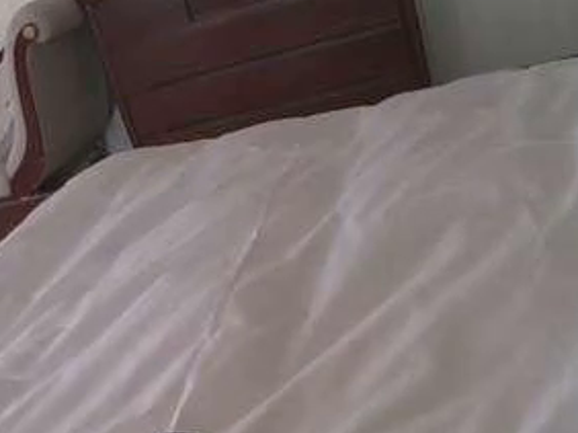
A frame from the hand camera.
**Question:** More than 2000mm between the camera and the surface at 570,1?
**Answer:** yes

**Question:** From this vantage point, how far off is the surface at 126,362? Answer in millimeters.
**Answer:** Estimated at 793mm.

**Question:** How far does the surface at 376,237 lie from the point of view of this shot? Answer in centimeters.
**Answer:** Looks like 90.9cm.

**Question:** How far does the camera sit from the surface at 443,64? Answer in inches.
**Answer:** About 131.0in from the camera.

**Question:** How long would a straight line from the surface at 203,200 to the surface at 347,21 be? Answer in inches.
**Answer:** Best guess: 71.2in.

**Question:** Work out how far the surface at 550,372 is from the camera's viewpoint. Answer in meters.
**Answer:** Its depth is about 0.606m.

